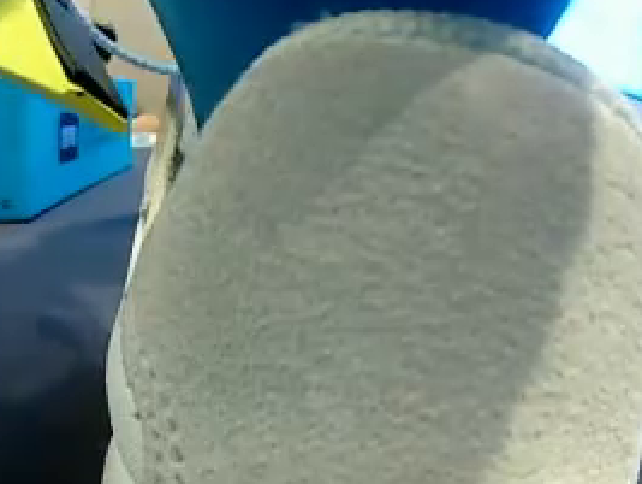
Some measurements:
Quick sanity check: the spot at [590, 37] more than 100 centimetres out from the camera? Yep.
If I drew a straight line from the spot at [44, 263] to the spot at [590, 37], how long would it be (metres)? Approx. 2.024 metres.
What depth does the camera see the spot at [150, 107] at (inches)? Approx. 95.3 inches.
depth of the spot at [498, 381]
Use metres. Approx. 0.042 metres.
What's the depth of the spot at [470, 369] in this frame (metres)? Approx. 0.042 metres.
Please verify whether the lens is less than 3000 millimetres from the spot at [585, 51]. Yep.
